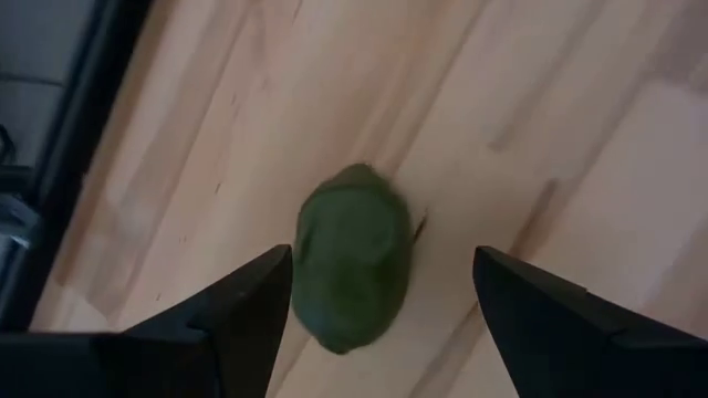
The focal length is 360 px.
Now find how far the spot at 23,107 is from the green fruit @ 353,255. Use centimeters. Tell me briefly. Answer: The green fruit @ 353,255 and the spot at 23,107 sit about 24.8 cm from each other.
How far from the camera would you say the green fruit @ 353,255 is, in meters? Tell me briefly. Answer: From where the picture was taken, the green fruit @ 353,255 is about 0.141 m away.
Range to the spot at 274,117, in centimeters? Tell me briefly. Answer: The z-distance from the camera to the spot at 274,117 is 18.9 cm.
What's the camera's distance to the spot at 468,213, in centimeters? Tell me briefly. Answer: The camera is separated from the spot at 468,213 by 16.0 cm.
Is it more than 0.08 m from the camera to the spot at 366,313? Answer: yes
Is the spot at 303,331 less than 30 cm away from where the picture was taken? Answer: yes
